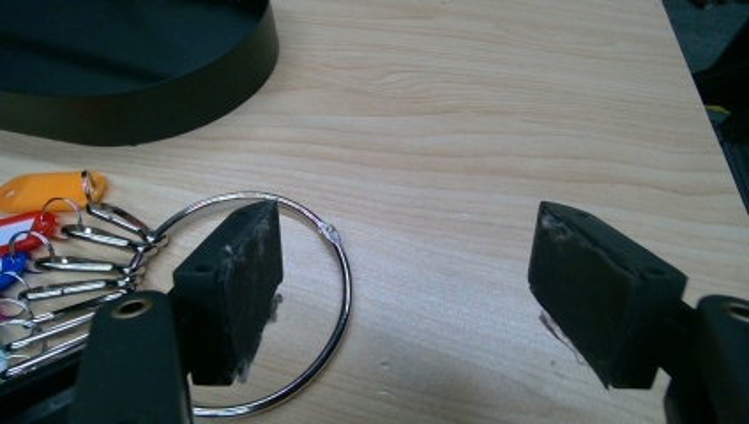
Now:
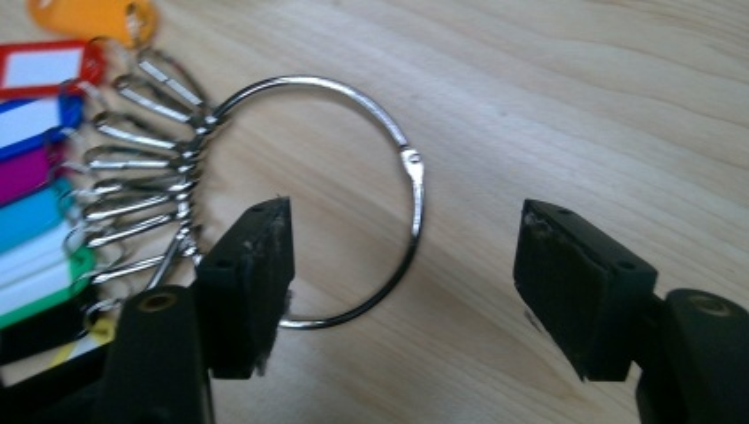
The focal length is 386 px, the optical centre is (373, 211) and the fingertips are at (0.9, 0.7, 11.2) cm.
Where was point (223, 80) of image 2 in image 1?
[161, 214]
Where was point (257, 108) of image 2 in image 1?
[191, 228]
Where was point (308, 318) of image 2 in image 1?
[254, 401]
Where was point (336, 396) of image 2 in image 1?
out of view
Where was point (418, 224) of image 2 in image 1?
[348, 277]
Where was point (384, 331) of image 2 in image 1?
[339, 394]
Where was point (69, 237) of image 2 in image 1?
out of view
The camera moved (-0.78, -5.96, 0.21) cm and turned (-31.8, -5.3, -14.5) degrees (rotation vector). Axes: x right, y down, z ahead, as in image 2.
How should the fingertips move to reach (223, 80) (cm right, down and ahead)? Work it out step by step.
Match in image 1: (161, 214)
Lens distortion: small
With the camera's turn undone = (161, 214) rotated by (31.8, 5.3, 14.5) degrees = (204, -79)
Parallax in y = -79 − 80 = -159 px
Pixels from centre = -79 − 211 = -290 px
Depth = (focal length × move down − pixels from centre × move ahead) / parallax = (386 × (-5.96) − (-290) × 0.21) / (-159) = (-2300.56 − (-60.9)) / (-159) = -2239.66 / (-159) = 14.1 cm
Right of the camera = (x − centre x) × depth / focal length = (223 − 373) × 14.1 / 386 = -5.5 cm
Down from the camera = (y − centre y) × depth / focal length = (80 − 211) × 14.1 / 386 = -4.8 cm
From the fingertips = (right, down, depth) − fingertips = (-5.5, -4.8, 14.1) − (0.9, 0.7, 11.2) = (-6.4, -5.5, 2.9) cm
Between the fingers? no
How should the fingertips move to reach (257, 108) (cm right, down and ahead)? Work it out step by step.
Match in image 1: (191, 228)
Lens distortion: small
With the camera's turn undone = (191, 228) rotated by (31.8, 5.3, 14.5) degrees = (237, -51)
Parallax in y = -51 − 108 = -159 px
Pixels from centre = -51 − 211 = -262 px
Depth = (focal length × move down − pixels from centre × move ahead) / parallax = (386 × (-5.96) − (-262) × 0.21) / (-159) = (-2300.56 − (-55.02)) / (-159) = -2245.54 / (-159) = 14.1 cm
Right of the camera = (x − centre x) × depth / focal length = (257 − 373) × 14.1 / 386 = -4.2 cm
Down from the camera = (y − centre y) × depth / focal length = (108 − 211) × 14.1 / 386 = -3.8 cm
From the fingertips = (right, down, depth) − fingertips = (-4.2, -3.8, 14.1) − (0.9, 0.7, 11.2) = (-5.1, -4.5, 2.9) cm
Between the fingers? no
